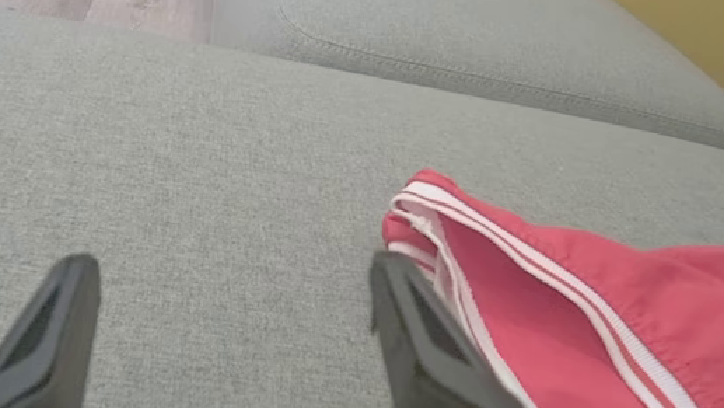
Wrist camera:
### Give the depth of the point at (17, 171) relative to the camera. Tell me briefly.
That's 25.4 centimetres.

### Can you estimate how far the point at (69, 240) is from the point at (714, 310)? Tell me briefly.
Approximately 22.5 centimetres.

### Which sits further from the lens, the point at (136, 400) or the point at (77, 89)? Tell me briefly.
It's the point at (77, 89).

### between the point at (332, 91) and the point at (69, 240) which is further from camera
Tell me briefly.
It's the point at (332, 91).

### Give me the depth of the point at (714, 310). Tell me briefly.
Roughly 25.5 centimetres from the viewpoint.

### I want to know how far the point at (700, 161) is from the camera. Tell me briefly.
That's 50.1 centimetres.

